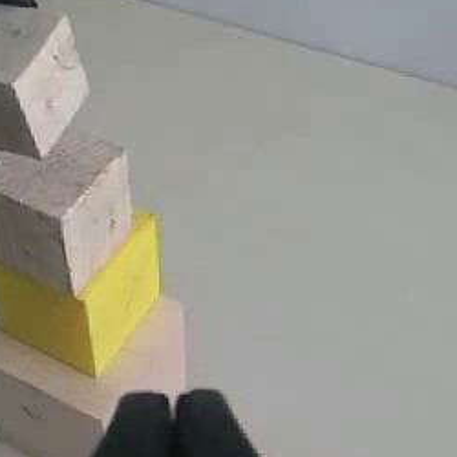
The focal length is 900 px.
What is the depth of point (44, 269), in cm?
39.3
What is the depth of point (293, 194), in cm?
64.1
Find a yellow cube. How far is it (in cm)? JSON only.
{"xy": [81, 329], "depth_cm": 41.2}
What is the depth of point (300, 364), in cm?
53.6
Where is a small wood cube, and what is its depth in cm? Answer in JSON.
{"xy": [21, 55], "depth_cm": 31.7}
